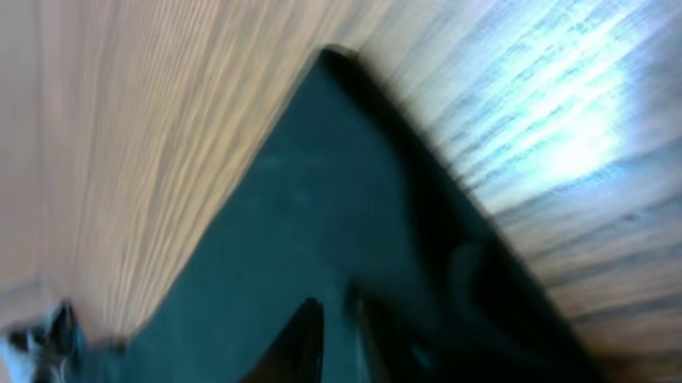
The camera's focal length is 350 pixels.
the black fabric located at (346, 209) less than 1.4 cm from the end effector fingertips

No

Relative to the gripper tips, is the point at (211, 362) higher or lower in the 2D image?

Lower

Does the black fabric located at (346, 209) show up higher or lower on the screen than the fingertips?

Higher

